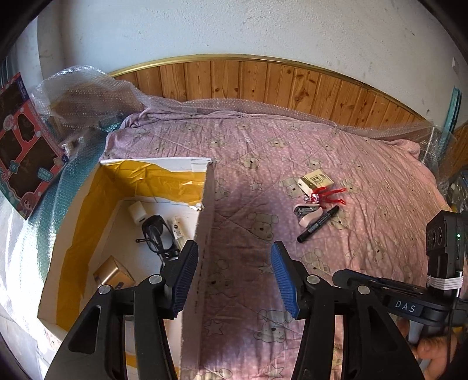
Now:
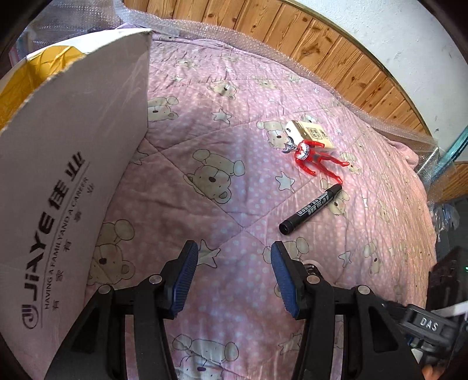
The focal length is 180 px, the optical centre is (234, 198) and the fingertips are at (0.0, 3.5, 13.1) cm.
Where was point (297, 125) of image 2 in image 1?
[304, 179]
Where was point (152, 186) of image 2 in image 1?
[231, 239]
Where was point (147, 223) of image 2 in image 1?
[234, 258]
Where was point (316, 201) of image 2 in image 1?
[321, 220]
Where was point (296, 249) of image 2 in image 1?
[315, 256]
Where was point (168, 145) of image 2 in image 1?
[231, 214]
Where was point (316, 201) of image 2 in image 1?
[322, 220]
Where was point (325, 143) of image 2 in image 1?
[326, 185]
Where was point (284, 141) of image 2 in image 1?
[298, 192]
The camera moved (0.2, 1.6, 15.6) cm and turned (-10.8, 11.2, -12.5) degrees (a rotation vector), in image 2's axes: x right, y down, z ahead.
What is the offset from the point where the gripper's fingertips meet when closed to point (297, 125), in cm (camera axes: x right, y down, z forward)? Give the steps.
Match in image 1: (304, 179)
Lens distortion: too large to triangulate
Estimated depth ≈ 24.3 cm
Right of the camera ≈ 9.6 cm
Down from the camera ≈ -10.9 cm
Offset = (right, down, depth) − fingertips = (9.6, -10.9, 24.3) − (0.0, 3.5, 13.1) = (9.6, -14.4, 11.2) cm
Would the fingertips close on that exact spot? no
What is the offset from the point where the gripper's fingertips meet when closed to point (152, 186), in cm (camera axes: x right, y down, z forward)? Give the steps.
Match in image 1: (231, 239)
Lens distortion: too large to triangulate
Estimated depth ≈ 15.8 cm
Right of the camera ≈ -7.8 cm
Down from the camera ≈ -1.1 cm
Offset = (right, down, depth) − fingertips = (-7.8, -1.1, 15.8) − (0.0, 3.5, 13.1) = (-7.8, -4.6, 2.7) cm
Would the fingertips close on that exact spot? no
